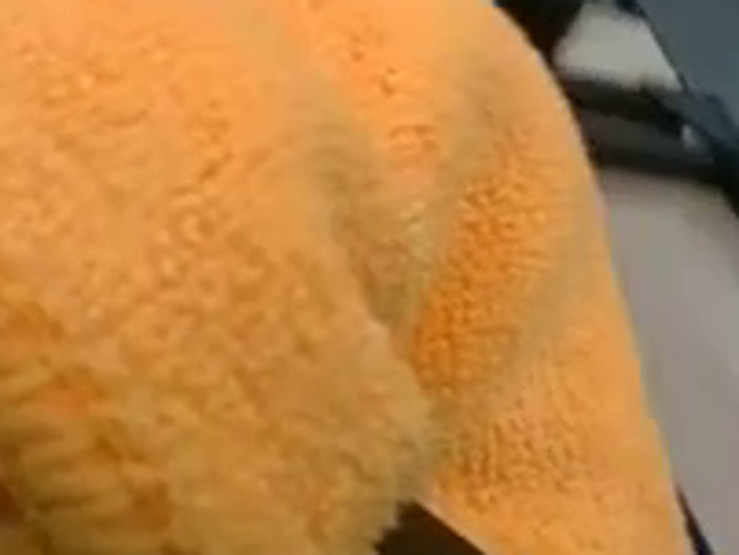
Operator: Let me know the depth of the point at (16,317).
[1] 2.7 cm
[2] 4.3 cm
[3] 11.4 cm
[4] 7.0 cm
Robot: 4
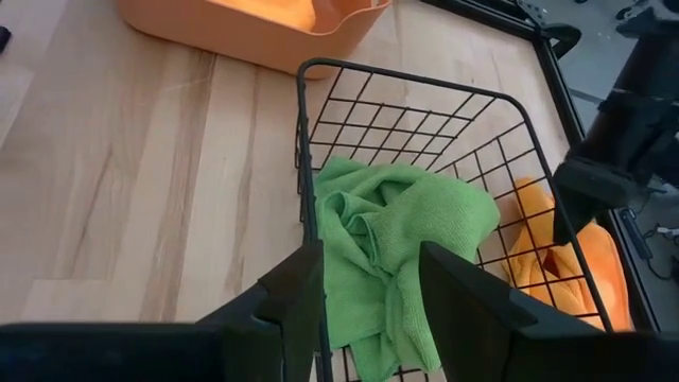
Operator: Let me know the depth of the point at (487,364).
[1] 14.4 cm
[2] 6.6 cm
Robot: 2
